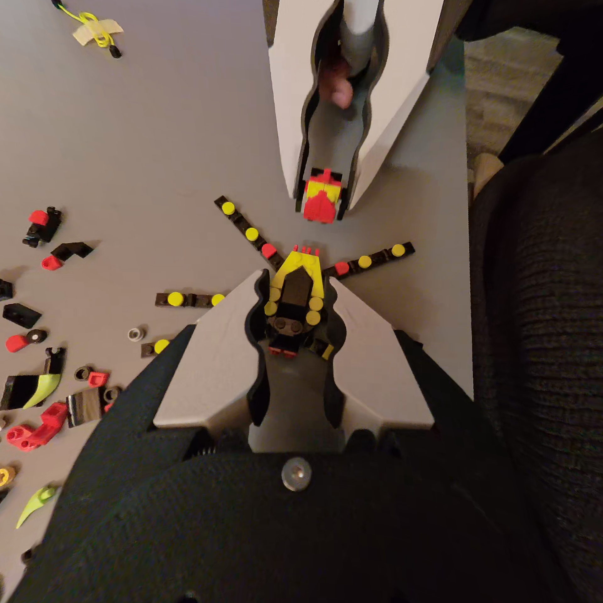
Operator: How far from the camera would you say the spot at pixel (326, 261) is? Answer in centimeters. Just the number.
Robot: 17
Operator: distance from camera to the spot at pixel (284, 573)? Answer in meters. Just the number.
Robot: 0.04
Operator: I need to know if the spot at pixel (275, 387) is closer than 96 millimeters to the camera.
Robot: No
